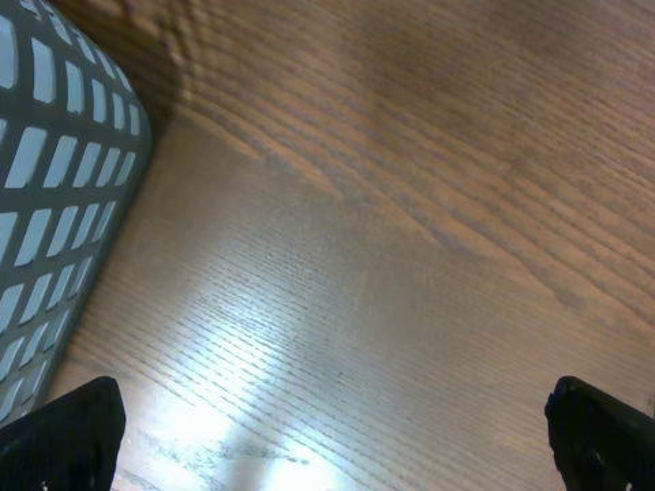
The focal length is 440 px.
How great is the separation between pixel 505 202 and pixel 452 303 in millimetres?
77

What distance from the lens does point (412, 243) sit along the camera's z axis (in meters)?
0.303

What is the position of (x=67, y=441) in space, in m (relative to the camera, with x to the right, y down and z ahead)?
(-0.048, 0.036, 0.081)

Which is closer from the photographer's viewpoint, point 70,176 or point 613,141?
point 70,176

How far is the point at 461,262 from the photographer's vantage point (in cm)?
30.3

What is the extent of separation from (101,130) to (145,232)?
0.114m

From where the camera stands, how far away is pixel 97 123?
202mm

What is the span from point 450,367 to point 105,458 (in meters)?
0.259

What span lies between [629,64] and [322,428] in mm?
323

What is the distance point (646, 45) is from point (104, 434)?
0.360m

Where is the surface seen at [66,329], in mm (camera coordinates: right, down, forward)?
(-168, 54, 285)

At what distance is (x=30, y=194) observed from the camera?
174 millimetres

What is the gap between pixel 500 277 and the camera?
0.302m

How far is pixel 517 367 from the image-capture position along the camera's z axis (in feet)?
1.010

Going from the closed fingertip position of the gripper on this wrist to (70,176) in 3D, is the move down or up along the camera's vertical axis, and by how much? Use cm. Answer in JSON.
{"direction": "up", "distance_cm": 6.5}

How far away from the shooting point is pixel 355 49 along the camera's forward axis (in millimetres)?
292

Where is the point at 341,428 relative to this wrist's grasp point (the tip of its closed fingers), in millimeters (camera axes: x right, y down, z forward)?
(10, 98, 223)

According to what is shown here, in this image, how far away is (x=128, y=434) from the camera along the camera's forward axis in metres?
0.326

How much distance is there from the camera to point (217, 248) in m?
0.310

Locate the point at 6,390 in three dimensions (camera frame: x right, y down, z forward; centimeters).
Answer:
(-17.1, 7.7, 23.4)

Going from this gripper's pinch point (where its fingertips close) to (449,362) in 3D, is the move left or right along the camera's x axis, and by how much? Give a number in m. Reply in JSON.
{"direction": "right", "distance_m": 0.086}

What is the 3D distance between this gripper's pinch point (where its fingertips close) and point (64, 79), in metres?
0.161

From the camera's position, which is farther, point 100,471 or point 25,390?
point 25,390

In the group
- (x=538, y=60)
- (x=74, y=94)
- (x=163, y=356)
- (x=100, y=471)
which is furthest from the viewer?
(x=163, y=356)

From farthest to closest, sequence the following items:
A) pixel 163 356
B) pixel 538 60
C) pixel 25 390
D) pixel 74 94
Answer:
pixel 163 356 > pixel 538 60 > pixel 25 390 > pixel 74 94

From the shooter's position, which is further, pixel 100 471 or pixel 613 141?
pixel 613 141

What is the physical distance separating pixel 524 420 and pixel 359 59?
0.276 m
